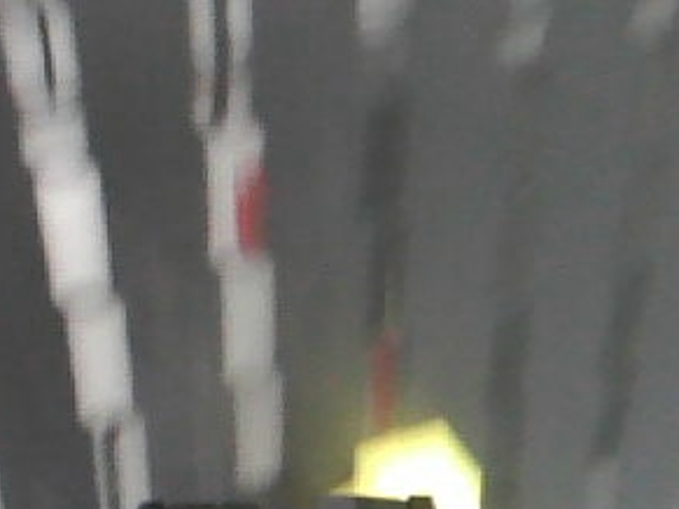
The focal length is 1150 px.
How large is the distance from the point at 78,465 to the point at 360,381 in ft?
0.113

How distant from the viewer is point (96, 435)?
0.125m

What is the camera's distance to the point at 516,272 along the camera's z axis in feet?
0.456

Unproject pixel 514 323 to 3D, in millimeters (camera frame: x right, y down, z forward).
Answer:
(22, 9, 143)

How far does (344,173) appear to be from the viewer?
4.77 inches

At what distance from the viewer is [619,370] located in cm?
15.6

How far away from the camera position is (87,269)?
0.373ft

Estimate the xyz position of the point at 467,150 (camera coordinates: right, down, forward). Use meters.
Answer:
(0.014, -0.011, 0.127)

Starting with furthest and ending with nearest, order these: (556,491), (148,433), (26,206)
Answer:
(556,491), (148,433), (26,206)

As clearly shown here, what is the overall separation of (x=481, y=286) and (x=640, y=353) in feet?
0.102

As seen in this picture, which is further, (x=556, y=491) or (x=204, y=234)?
(x=556, y=491)

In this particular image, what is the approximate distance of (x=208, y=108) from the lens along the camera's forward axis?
0.110 metres

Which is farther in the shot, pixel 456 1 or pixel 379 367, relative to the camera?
pixel 379 367

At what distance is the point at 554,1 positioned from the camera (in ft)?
0.398

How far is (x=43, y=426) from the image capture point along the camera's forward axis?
12.1 centimetres

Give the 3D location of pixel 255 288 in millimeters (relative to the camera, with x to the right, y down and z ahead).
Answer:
(-9, 4, 124)

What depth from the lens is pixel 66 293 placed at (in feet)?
0.373

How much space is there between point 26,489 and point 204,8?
2.22 inches

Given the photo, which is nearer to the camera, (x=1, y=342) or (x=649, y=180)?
(x=1, y=342)

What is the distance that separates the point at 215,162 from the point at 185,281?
0.045 ft

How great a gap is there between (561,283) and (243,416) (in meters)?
0.042

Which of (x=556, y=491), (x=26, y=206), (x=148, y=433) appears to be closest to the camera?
(x=26, y=206)

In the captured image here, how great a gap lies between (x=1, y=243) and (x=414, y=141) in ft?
0.144
